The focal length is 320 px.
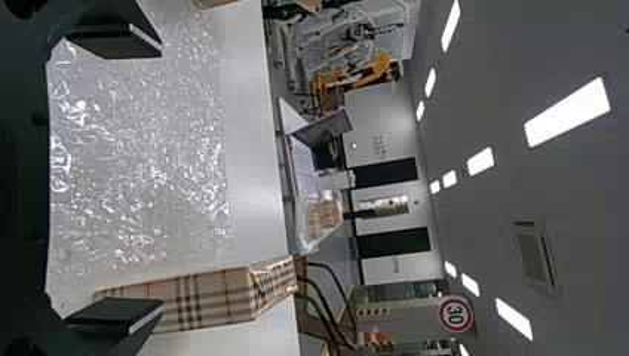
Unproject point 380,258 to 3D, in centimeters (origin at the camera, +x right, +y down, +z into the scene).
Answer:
(202.6, 274.0, 1070.7)

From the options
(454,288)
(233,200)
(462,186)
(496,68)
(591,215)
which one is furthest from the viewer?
(454,288)

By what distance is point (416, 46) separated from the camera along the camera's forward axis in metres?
8.538

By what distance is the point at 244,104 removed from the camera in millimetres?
516

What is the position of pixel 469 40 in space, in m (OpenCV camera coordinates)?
(2.295, -2.081, 4.898)

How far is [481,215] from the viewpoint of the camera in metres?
5.641

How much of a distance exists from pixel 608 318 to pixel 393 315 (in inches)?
212.40

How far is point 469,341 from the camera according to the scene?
7.483 meters

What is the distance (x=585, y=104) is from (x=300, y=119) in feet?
7.908

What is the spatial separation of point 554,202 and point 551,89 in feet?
3.700

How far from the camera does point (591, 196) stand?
104.67 inches

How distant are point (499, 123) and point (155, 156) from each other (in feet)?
15.871

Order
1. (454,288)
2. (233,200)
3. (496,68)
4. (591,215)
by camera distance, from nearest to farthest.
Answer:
(233,200) < (591,215) < (496,68) < (454,288)

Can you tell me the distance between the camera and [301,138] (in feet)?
4.375

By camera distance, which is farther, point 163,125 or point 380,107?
point 380,107

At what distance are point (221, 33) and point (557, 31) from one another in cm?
334.0

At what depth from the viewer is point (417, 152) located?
1038.8 centimetres

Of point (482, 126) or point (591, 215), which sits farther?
point (482, 126)

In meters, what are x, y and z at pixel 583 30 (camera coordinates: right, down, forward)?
(2.023, -1.121, 2.450)

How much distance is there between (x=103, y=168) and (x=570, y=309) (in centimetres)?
426.9

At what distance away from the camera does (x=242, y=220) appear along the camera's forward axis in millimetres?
435

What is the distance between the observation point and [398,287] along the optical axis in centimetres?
1047.5
